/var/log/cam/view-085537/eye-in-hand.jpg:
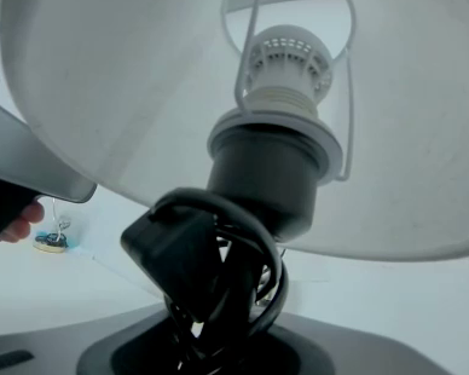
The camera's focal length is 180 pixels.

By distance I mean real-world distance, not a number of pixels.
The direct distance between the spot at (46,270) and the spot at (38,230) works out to 15.9 inches.
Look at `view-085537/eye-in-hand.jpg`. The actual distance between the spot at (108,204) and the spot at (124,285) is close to 17.7 inches.
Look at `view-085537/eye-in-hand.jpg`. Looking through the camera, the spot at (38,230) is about 22.2 inches away.
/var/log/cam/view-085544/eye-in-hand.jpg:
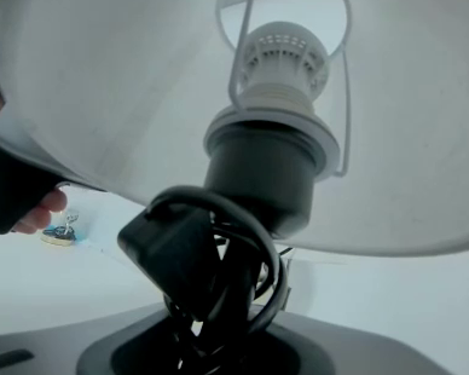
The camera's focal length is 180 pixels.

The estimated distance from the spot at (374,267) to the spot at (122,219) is 36.7 inches.
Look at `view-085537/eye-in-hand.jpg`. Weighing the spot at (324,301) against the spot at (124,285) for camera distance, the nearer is the spot at (324,301).
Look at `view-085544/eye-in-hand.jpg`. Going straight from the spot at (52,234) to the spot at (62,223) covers 4.5 inches.
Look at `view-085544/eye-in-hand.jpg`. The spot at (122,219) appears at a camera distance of 28.8 inches.
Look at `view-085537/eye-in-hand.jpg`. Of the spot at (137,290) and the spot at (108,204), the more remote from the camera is the spot at (108,204).
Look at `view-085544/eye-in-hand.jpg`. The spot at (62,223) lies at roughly 25.5 inches from the camera.
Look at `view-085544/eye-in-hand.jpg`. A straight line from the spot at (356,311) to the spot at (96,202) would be 46.0 inches long.
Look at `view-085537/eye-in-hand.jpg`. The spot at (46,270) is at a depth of 14.2 inches.
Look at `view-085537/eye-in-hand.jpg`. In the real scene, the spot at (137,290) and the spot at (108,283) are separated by 4.2 inches, point to point.
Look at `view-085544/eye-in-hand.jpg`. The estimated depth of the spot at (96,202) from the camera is 31.8 inches.
